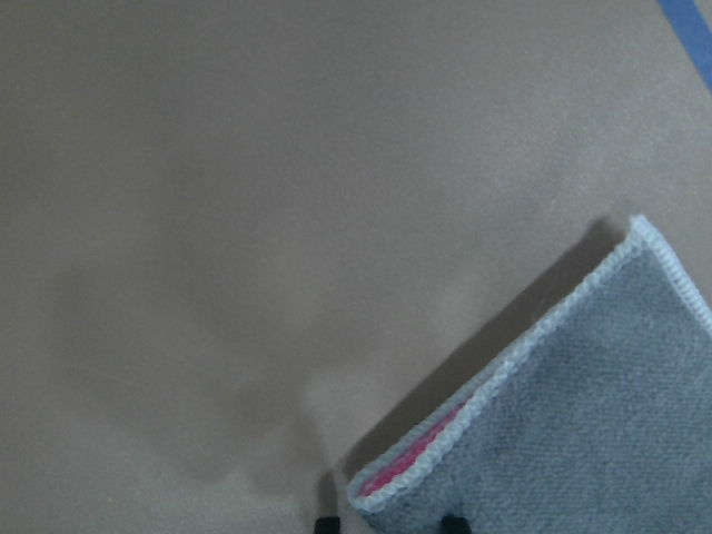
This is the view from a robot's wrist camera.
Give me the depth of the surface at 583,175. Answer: approximately 0.156 metres
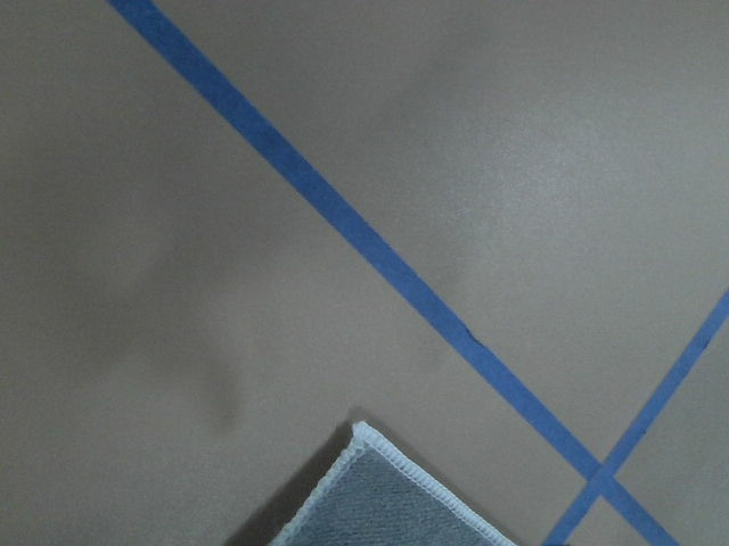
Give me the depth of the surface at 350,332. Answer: approximately 0.198 metres
